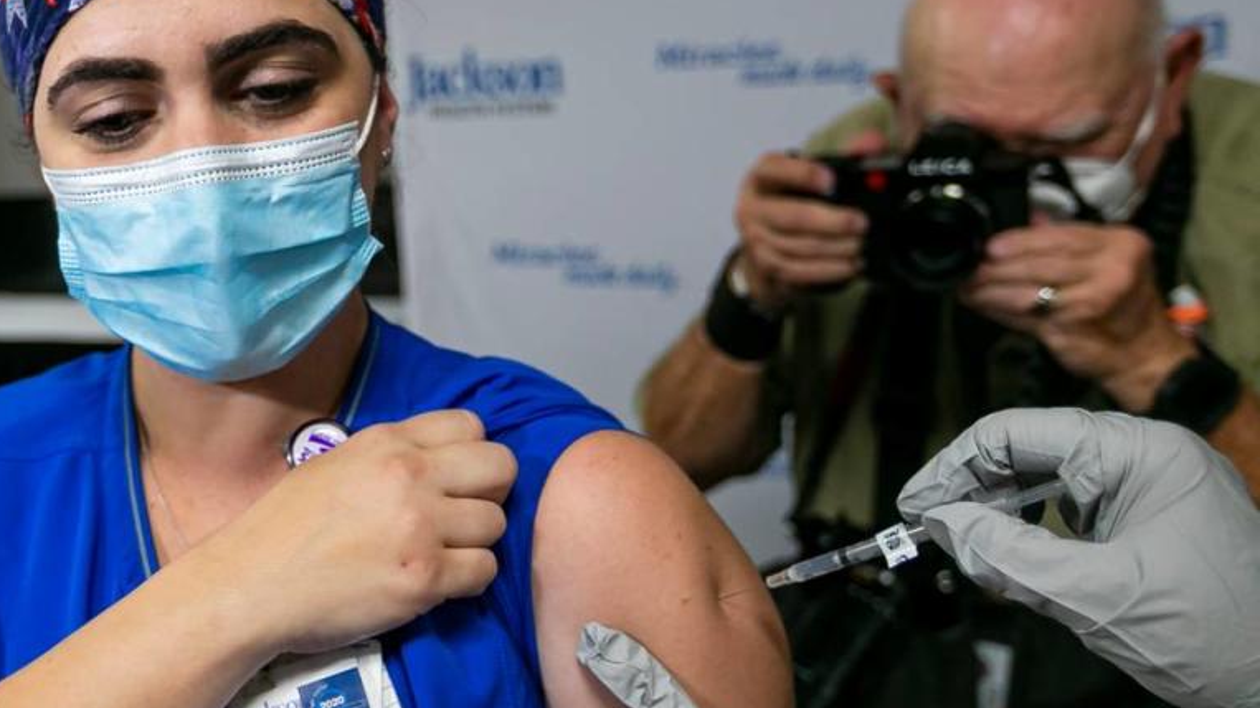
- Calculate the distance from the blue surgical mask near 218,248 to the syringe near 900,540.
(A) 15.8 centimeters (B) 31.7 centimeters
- (B)
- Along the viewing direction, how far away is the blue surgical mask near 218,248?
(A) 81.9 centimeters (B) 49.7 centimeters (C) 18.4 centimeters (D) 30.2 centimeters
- (A)
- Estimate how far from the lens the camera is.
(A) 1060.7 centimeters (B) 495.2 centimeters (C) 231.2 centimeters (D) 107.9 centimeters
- (D)
